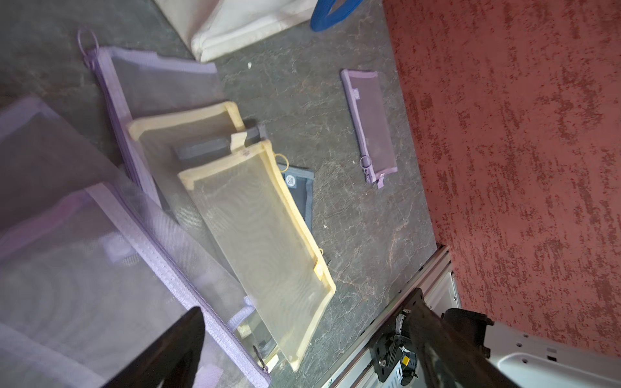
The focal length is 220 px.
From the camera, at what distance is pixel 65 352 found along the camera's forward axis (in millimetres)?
149

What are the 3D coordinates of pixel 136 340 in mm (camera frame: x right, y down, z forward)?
(-136, 110, 172)

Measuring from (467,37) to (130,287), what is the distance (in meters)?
0.75

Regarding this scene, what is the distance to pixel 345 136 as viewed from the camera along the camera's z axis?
0.41m

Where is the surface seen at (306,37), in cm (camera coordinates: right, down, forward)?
(-0.3, -25.4, 38.0)

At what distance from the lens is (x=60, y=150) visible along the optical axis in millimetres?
151

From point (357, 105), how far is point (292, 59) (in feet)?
0.50

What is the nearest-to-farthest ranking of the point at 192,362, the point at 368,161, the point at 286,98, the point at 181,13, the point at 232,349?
the point at 192,362 < the point at 232,349 < the point at 181,13 < the point at 286,98 < the point at 368,161

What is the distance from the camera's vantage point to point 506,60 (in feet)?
1.56

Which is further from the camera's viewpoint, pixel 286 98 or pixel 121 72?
pixel 286 98

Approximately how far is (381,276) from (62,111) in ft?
1.57

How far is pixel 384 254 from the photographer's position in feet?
1.45

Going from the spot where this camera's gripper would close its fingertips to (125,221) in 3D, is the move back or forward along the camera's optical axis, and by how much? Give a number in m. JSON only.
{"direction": "forward", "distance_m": 0.065}

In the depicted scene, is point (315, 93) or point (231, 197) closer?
point (231, 197)

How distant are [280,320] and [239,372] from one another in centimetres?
6.3

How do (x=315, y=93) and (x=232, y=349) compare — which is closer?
(x=232, y=349)

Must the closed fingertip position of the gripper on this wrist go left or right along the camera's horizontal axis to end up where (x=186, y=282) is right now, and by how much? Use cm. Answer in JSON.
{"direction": "left", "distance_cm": 10.5}

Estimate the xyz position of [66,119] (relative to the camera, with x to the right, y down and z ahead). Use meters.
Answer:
(-0.204, -0.058, 0.183)

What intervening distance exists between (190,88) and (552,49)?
65.6cm

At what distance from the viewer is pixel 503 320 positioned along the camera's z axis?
57.4 cm

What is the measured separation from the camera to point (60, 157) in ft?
0.49

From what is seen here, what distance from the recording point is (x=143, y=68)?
21.7 cm

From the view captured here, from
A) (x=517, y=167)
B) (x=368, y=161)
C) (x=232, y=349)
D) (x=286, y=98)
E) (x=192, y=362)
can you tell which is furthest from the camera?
(x=517, y=167)

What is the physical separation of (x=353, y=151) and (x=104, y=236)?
1.216 feet

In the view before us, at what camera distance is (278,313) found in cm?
26.0

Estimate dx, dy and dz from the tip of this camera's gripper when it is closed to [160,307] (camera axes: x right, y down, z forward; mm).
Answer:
(-124, 40, 88)

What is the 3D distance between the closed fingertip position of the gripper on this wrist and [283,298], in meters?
0.19
